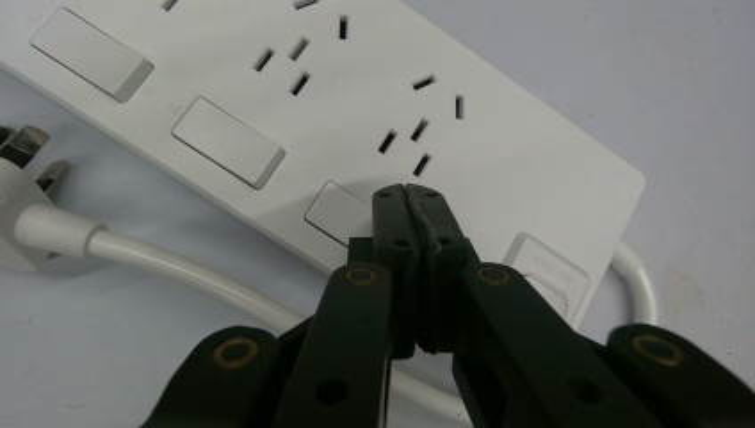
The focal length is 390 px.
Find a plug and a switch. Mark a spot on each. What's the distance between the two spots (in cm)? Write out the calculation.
Plug: at (25, 179), depth ≈ 9.9 cm
Switch: at (335, 213), depth ≈ 11.3 cm
Difference across the image ≈ 8.0 cm
Depth difference = 11.3 − 9.9 = 1.4 cm
Total distance = √(difference across the image² + depth difference²) = √(8.0² + 1.4²) = 8.1 cm
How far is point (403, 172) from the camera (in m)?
0.119
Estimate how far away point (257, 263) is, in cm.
13.2
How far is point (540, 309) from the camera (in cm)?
6.5
